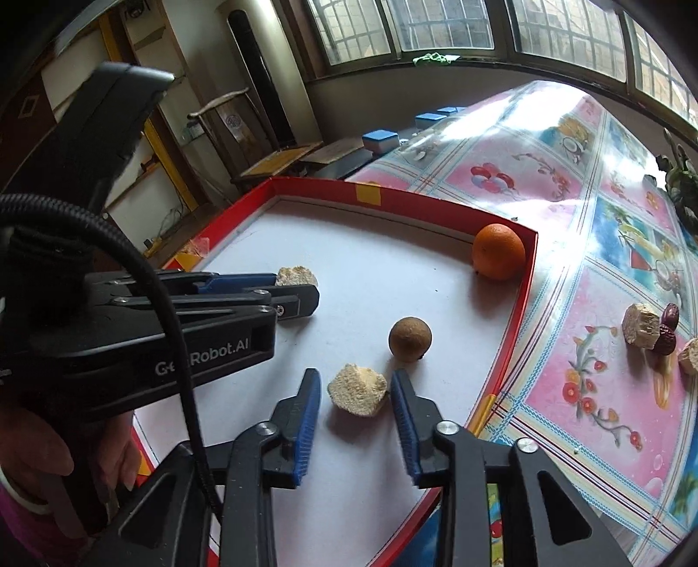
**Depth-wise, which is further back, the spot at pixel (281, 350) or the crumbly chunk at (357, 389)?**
The spot at pixel (281, 350)

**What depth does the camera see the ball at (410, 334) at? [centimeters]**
12.3 centimeters

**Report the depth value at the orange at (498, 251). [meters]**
0.136 meters

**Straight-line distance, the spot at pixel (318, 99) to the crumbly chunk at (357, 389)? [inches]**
79.7 inches

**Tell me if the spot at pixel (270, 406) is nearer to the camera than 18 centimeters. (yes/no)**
Yes

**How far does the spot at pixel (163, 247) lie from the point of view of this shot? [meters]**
1.452 meters

